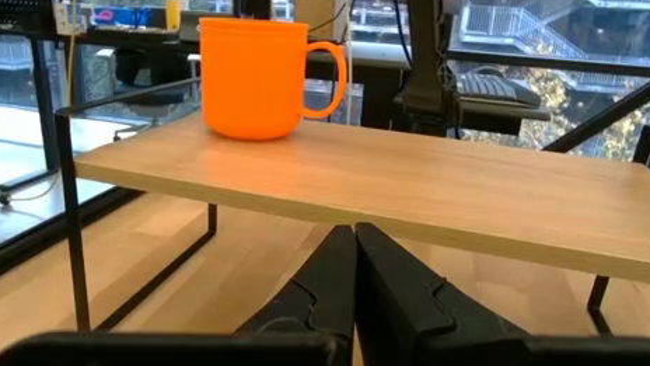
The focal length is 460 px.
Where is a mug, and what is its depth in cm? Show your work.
Location: (254, 51)
Edges: (273, 21), (273, 138)
Apparent size = 138 - 21 = 117 px
Real size: about 9.1 cm
Depth = focal length * real size / apparent size = 460 * 9.1 / 117 = 35.8 cm
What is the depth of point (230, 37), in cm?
33.6
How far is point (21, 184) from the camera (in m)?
2.550
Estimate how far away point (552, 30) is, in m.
2.726
